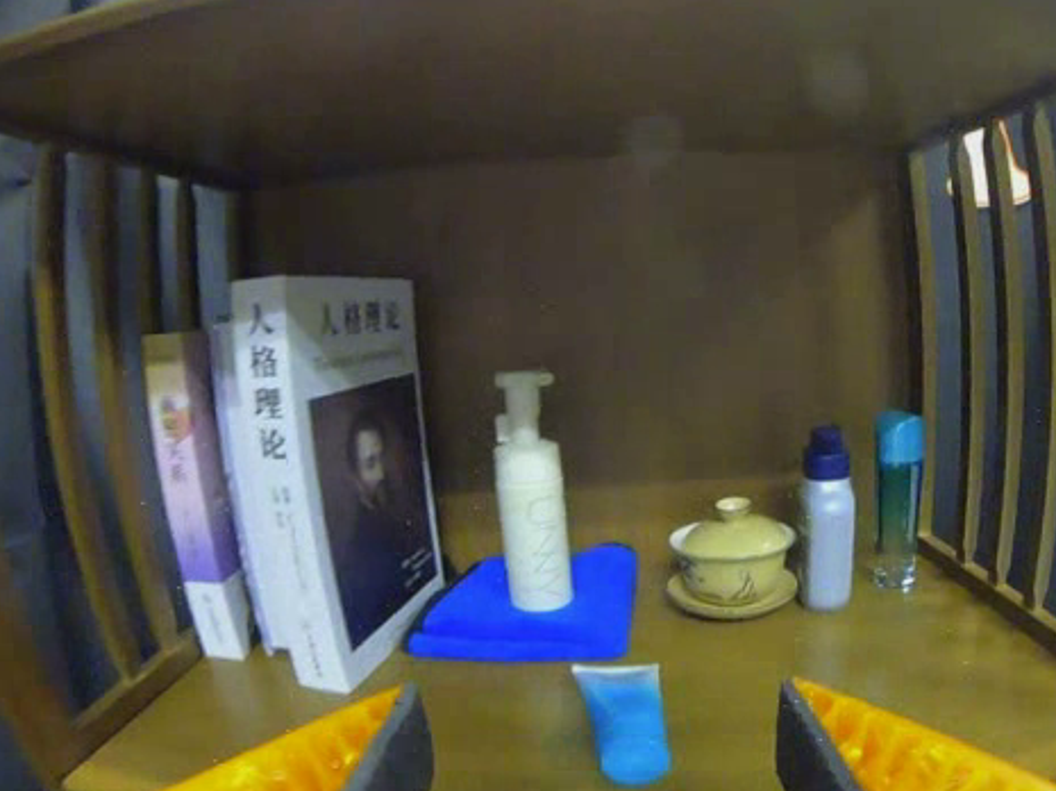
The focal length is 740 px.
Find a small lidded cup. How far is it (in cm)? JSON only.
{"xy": [732, 551], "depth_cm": 44.6}
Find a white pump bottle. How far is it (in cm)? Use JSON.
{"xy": [530, 501], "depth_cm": 46.1}
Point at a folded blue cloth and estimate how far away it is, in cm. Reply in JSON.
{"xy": [530, 637], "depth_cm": 42.8}
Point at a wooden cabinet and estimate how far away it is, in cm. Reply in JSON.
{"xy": [577, 55], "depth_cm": 31.0}
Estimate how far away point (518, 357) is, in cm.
55.9
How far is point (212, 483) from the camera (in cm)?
40.1
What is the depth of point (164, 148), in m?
0.369
